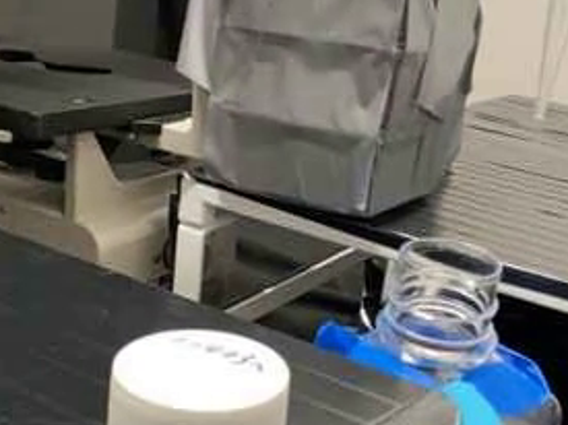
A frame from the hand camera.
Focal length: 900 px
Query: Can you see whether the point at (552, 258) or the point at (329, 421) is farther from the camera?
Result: The point at (552, 258)
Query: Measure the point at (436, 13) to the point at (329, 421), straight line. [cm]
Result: 22.0 cm
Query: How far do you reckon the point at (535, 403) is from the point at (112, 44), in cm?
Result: 111.3 cm
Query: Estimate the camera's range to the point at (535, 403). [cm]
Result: 28.7 cm
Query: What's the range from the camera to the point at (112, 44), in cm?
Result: 131.2 cm
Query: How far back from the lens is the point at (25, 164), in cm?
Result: 52.1 cm
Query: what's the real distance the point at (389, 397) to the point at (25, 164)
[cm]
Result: 33.5 cm
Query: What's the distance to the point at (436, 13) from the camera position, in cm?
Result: 39.0 cm
